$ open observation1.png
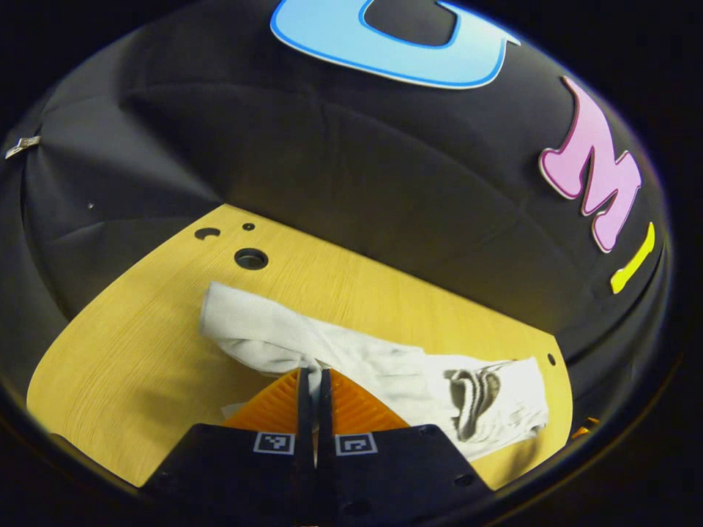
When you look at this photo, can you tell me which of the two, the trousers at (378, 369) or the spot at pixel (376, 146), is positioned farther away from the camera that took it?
The spot at pixel (376, 146)
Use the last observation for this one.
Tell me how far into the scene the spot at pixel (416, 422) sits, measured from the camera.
About 184 mm
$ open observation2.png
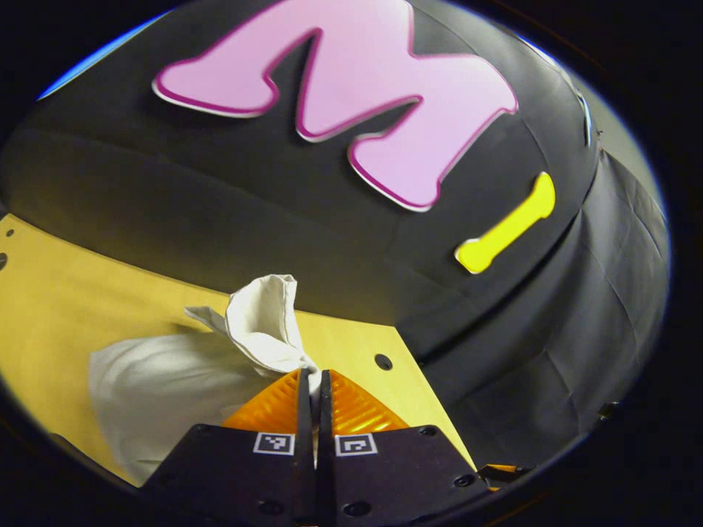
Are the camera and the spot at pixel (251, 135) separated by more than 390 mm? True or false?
False
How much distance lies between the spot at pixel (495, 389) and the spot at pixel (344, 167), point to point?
About 912 mm
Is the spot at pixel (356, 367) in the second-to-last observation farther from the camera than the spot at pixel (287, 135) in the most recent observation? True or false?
True
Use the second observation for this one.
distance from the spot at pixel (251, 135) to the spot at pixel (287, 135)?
About 34 mm
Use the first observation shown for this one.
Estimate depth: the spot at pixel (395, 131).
About 242 mm
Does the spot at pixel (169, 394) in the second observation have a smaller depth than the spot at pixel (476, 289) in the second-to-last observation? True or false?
True
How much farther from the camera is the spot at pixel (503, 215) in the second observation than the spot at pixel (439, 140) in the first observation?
130 mm
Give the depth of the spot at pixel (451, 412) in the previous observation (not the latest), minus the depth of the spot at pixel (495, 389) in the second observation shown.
-401 mm
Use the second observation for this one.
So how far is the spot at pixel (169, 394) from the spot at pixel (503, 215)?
About 575 mm
